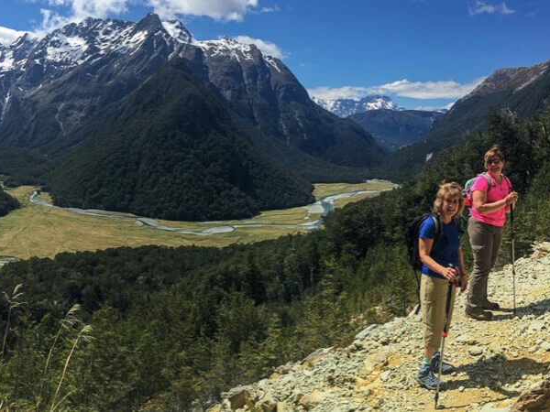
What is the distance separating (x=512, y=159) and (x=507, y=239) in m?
42.9

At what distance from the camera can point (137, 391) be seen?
1444cm

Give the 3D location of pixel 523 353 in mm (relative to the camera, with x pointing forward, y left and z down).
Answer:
(6554, -3793, 2265)

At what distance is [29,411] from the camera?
6.93m

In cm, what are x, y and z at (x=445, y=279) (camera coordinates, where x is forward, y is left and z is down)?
(626, -251, 109)

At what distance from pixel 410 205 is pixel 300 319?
35790 mm

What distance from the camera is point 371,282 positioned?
24.5 metres

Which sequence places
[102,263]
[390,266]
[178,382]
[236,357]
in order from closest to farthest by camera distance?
[178,382] → [236,357] → [390,266] → [102,263]

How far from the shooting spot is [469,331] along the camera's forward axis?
768 centimetres

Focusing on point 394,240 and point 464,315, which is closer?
point 464,315

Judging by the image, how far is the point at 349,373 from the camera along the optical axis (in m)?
8.08

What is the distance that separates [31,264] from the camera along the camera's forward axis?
226ft

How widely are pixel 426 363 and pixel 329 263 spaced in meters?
19.7

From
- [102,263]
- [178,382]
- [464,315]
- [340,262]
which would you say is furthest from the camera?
[102,263]

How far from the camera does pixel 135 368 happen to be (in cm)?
1436

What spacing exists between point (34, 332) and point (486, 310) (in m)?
10.5

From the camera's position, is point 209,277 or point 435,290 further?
point 209,277

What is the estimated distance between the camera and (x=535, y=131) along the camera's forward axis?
54076 millimetres

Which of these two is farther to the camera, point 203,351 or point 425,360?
point 203,351

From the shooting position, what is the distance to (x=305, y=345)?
1300cm

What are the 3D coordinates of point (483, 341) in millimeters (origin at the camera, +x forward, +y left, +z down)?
(7212, -3514, 2288)

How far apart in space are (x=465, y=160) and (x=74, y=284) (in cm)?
5747

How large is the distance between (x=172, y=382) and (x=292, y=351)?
4.14m
